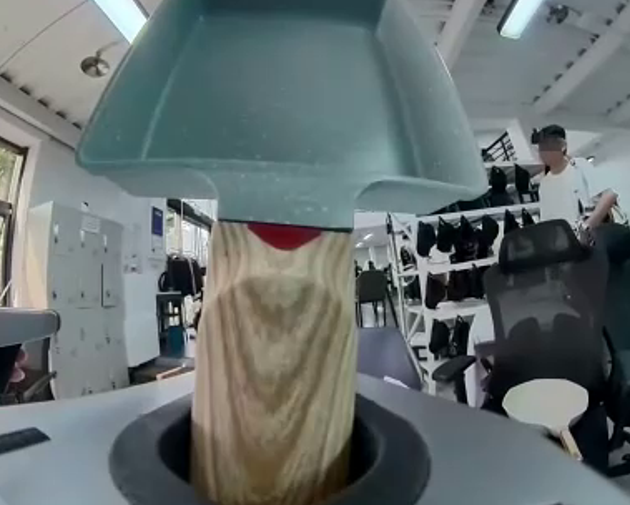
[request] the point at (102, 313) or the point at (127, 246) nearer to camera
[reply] The point at (102, 313)
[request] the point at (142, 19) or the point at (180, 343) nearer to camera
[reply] The point at (142, 19)
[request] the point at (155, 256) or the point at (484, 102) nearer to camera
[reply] The point at (484, 102)
